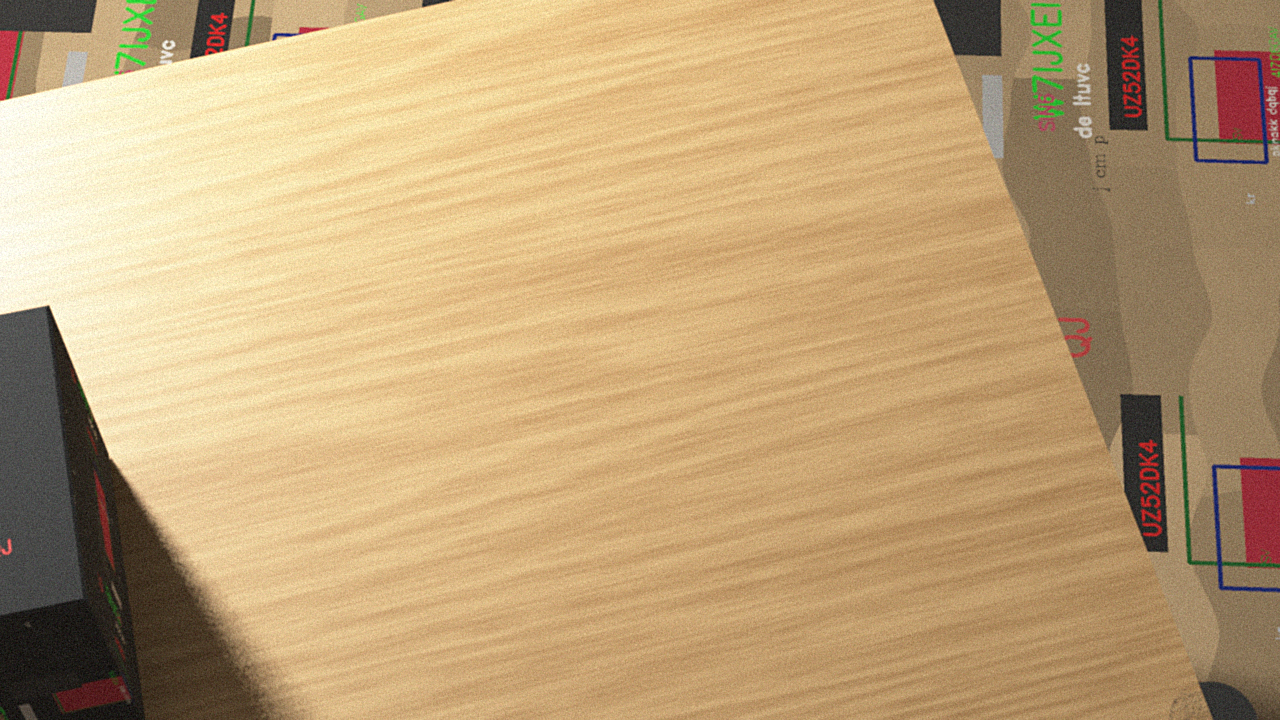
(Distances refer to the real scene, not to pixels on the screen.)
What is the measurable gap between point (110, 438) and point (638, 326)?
13.7 cm

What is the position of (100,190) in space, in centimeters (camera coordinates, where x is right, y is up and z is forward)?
(-14.3, 4.5, 75.1)

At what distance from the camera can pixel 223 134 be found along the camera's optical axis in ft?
2.49

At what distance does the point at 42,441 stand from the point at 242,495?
0.09 meters

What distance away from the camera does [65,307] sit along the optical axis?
734 millimetres

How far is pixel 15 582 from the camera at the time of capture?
2.008 feet

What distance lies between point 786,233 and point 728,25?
0.226ft

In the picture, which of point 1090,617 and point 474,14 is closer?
point 1090,617

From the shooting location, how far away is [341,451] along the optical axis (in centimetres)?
71.1

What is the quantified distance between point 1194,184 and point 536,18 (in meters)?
0.60

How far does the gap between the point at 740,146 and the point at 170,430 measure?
168mm

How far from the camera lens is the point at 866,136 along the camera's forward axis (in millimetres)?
754

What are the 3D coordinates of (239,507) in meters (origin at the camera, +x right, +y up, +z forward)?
(-0.099, -0.037, 0.703)

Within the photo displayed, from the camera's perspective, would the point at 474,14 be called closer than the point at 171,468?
No

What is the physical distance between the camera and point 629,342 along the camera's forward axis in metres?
0.72

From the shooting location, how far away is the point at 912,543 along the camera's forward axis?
694 mm

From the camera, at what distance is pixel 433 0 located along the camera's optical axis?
54.02 inches

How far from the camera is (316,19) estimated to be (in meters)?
1.37

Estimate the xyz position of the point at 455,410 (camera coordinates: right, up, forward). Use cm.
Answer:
(-4.7, -1.3, 71.6)

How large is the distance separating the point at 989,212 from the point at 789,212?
5.2 cm
